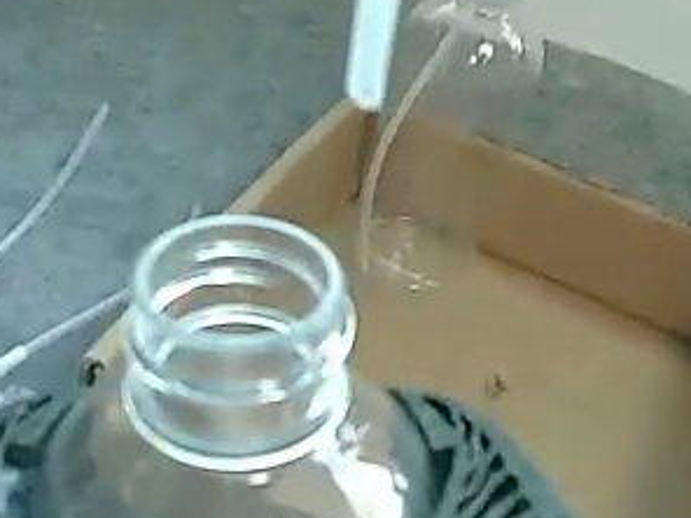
Which is at less depth: pixel (122, 451) or pixel (568, 138)?
=> pixel (122, 451)
What is the direct line distance between pixel (479, 248) and pixel (152, 439)? A rough figure will do.
=> 26 cm
how about pixel (332, 460), is it farther than 6.3 cm from the camera
=> yep
What depth does the camera see pixel (171, 5) at? A rough figure will do.
=> 44 cm
Find the distance between pixel (54, 502) and the camera. A rough figure will do.
=> 10 cm
Let me know the depth of pixel (152, 439). A rough figure will do.
=> 10 cm
How far is pixel (479, 248) from where the picture was taken? A rough figure will do.
=> 35 cm
Report the point-to-point distance between pixel (332, 460) and pixel (54, 502). A rough figure will do.
=> 3 cm
